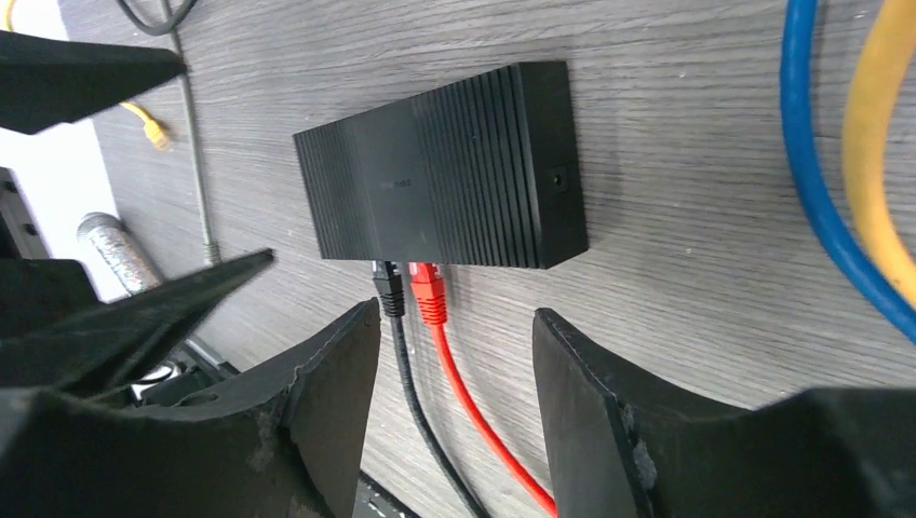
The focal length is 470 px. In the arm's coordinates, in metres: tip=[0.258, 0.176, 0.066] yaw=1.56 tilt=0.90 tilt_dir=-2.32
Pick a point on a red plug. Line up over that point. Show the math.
Red plug: at (428, 285)
Spot straight below the gripper: (544, 272)
Offset right in the picture: about -0.048 m
Offset up in the picture: about -0.015 m
Picture right, in the arm's axes = (cos(yaw), sin(yaw)) = (cos(1.56), sin(1.56)) = (0.011, 1.000)
Picture up, in the arm's axes = (-sin(yaw), cos(yaw)) = (-1.000, 0.011)
Move = offset right * picture right + offset up * picture up = -0.048 * (0.011, 1.000) + (-0.015) * (-1.000, 0.011) = (0.014, -0.048) m
New position = tip + move = (0.258, 0.176) + (0.014, -0.048) = (0.272, 0.128) m
Distance to move = sqrt(0.014^2 + (-0.048)^2) = 0.050 m
Already lined up (within 0.02 m)? 0.050 >= 0.02, so no
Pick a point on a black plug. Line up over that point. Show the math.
Black plug: at (386, 274)
Spot straight below the gripper: (544, 272)
Offset right in the picture: about -0.078 m
Offset up in the picture: about -0.017 m
Picture right, in the arm's axes = (cos(yaw), sin(yaw)) = (cos(1.56), sin(1.56)) = (0.011, 1.000)
Picture up, in the arm's axes = (-sin(yaw), cos(yaw)) = (-1.000, 0.011)
Move = offset right * picture right + offset up * picture up = -0.078 * (0.011, 1.000) + (-0.017) * (-1.000, 0.011) = (0.016, -0.078) m
New position = tip + move = (0.258, 0.176) + (0.016, -0.078) = (0.274, 0.098) m
Distance to move = sqrt(0.016^2 + (-0.078)^2) = 0.080 m
Already lined up (within 0.02 m)? 0.080 >= 0.02, so no
